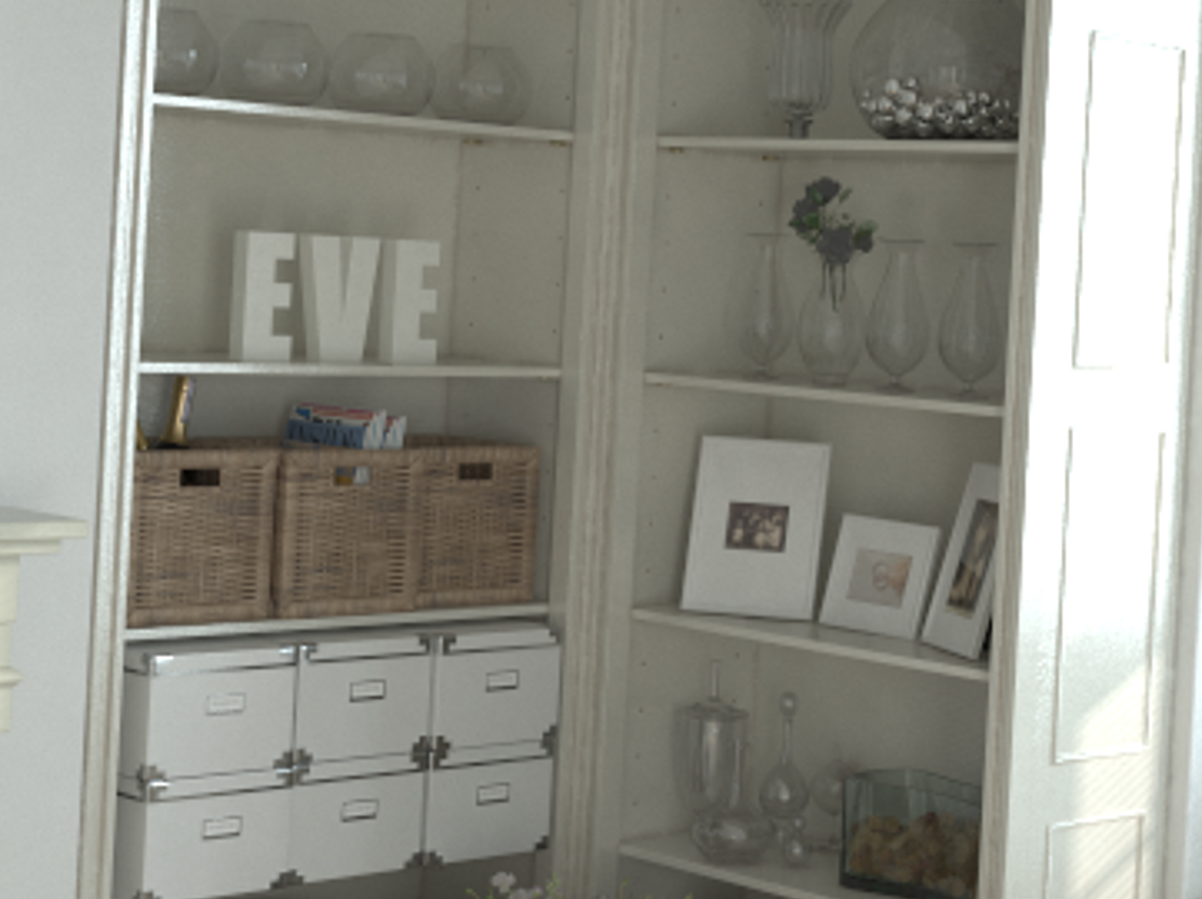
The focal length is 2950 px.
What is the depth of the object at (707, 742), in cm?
516.2
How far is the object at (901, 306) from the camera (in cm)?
494.2
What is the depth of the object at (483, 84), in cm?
510.7
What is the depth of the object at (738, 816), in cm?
501.7
